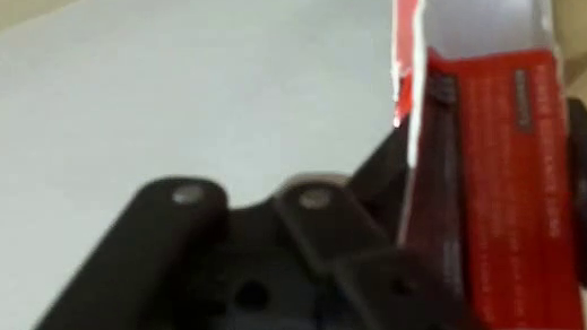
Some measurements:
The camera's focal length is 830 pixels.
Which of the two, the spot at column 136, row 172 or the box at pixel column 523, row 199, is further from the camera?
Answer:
The spot at column 136, row 172.
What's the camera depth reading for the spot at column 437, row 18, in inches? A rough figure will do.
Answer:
6 inches.
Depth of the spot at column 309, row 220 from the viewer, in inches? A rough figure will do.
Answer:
5 inches.
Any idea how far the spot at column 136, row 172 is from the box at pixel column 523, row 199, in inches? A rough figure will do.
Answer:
24 inches.
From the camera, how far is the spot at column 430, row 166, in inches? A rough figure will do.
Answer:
5 inches.
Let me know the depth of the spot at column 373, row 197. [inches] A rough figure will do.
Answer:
5 inches.
